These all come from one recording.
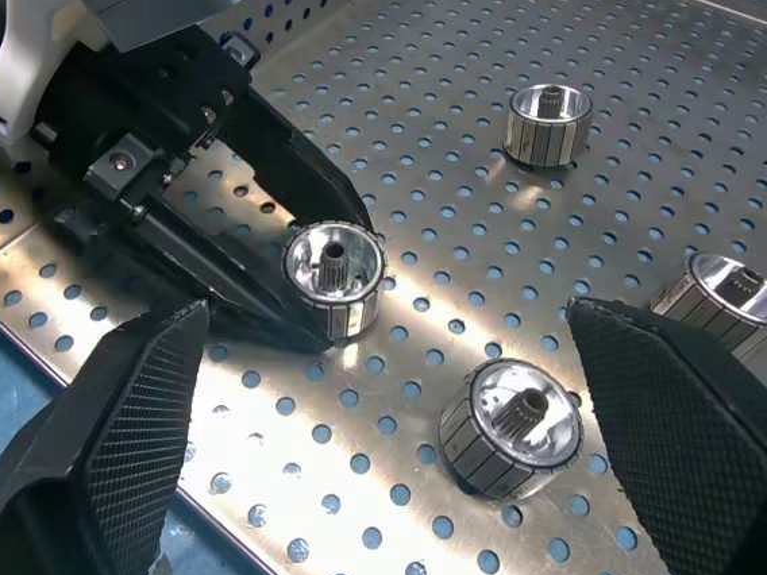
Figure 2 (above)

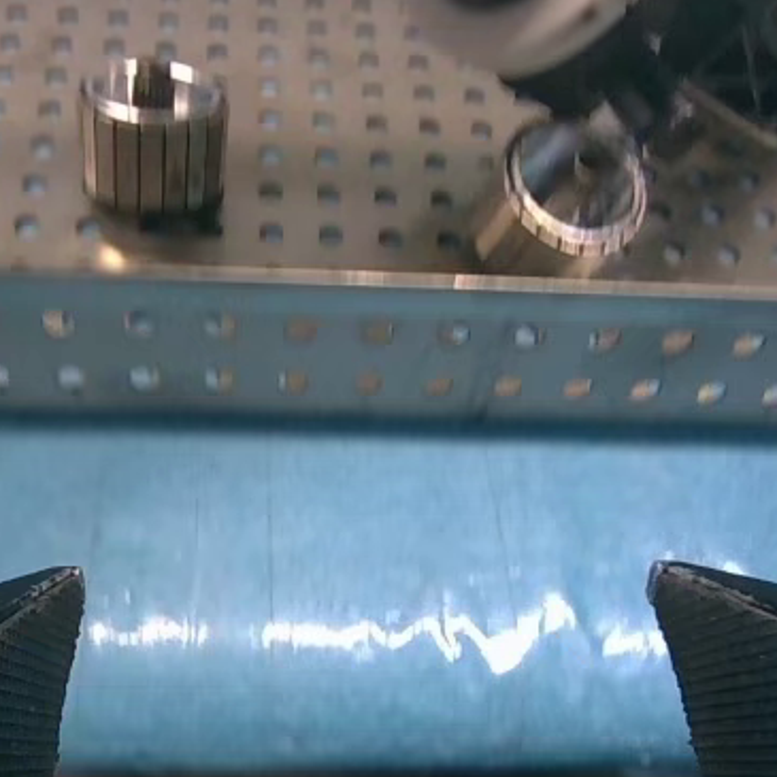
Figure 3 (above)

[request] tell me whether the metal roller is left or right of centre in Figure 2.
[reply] right
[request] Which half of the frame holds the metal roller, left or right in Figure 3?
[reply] left
